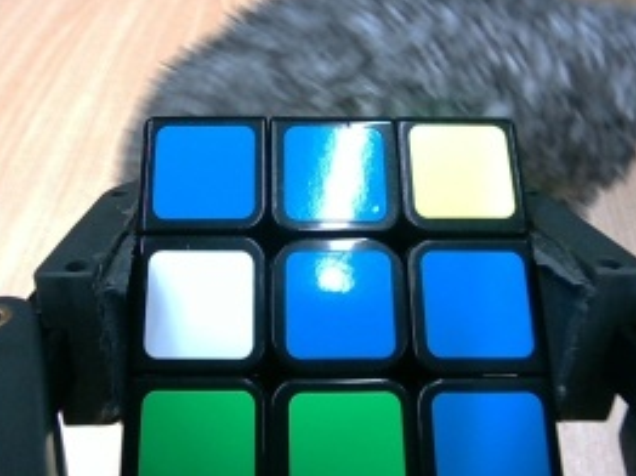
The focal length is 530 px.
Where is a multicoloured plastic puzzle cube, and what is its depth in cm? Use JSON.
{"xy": [338, 367], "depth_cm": 7.5}
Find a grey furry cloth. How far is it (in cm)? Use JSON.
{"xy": [413, 47], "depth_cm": 10.8}
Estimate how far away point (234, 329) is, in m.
0.077
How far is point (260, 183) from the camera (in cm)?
8.3
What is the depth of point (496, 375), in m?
0.073
